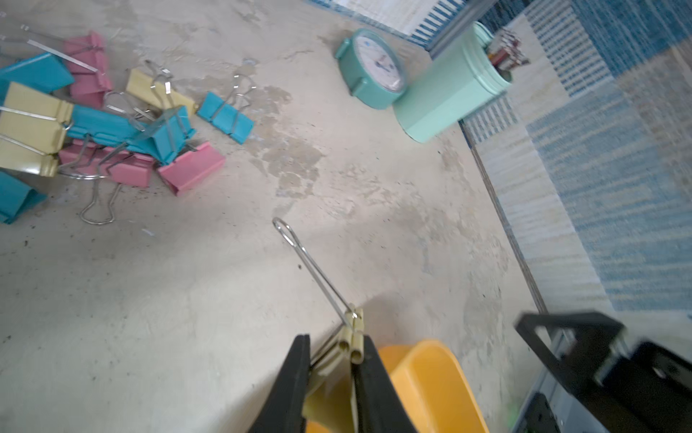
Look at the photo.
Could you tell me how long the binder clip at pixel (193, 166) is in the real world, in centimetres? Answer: I'd put the binder clip at pixel (193, 166) at 5.2cm.
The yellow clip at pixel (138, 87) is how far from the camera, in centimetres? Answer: The yellow clip at pixel (138, 87) sits about 21.6cm away.
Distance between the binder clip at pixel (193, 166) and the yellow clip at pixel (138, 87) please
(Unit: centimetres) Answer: It's about 8.3cm.
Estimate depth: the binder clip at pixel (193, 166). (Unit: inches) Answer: The depth is 8.4in.
